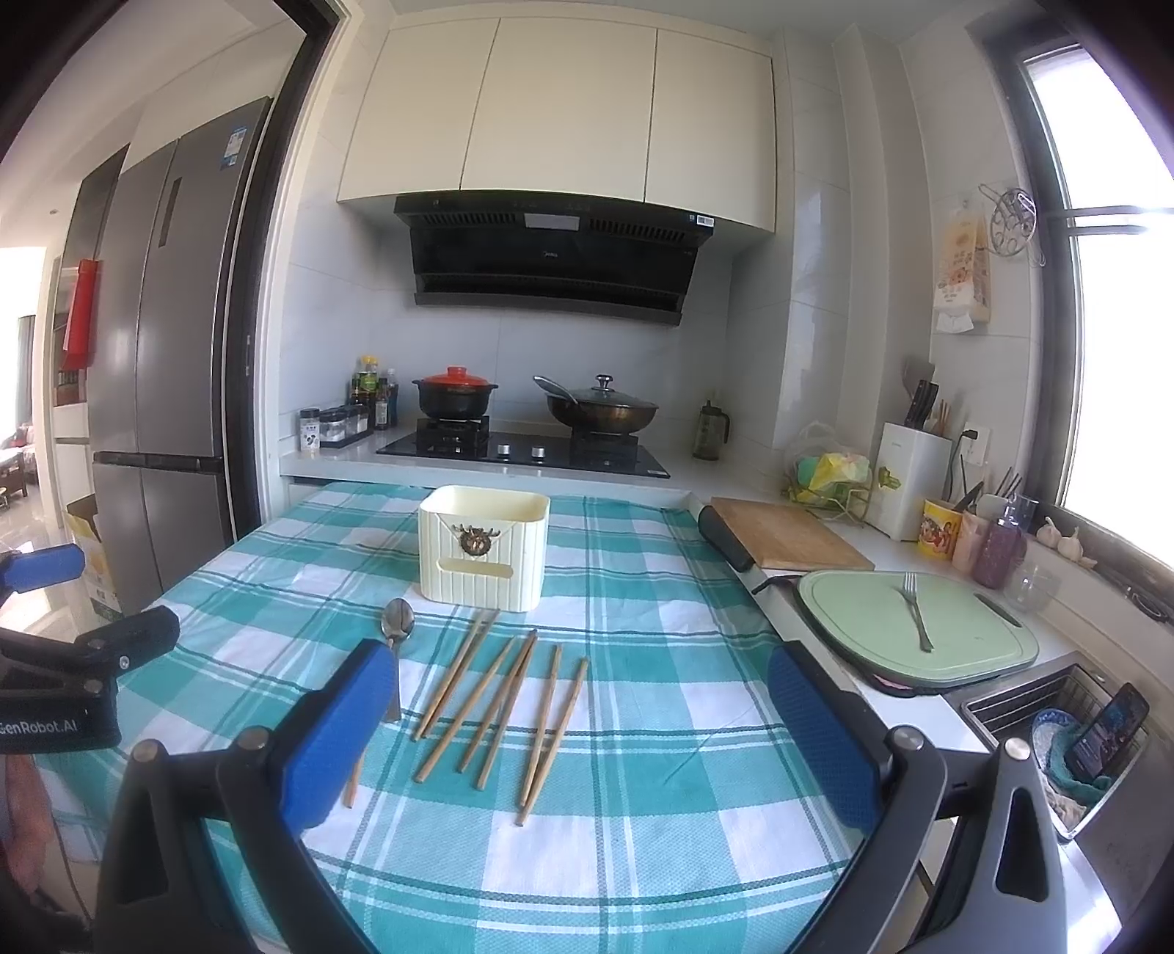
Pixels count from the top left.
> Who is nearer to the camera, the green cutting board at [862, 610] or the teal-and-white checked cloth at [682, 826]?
the teal-and-white checked cloth
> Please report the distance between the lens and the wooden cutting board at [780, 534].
approximately 72.6 cm
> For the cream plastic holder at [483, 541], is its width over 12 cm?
yes
